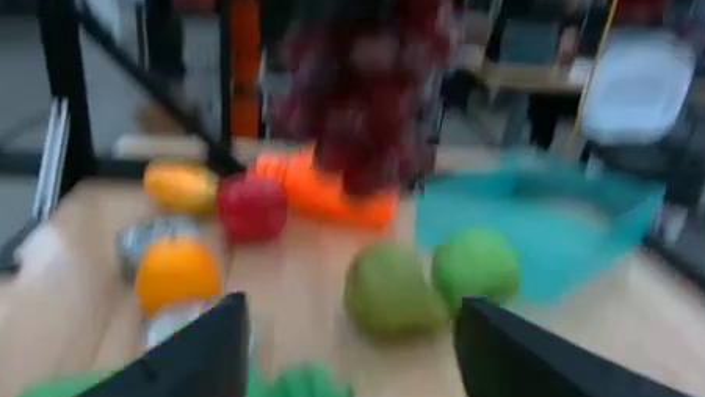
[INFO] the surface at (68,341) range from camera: 37.9 cm
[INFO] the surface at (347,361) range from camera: 40.0 cm
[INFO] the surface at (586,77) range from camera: 220.1 cm
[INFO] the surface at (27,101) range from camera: 326.3 cm
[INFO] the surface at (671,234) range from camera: 207.5 cm
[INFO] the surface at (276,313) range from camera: 44.7 cm
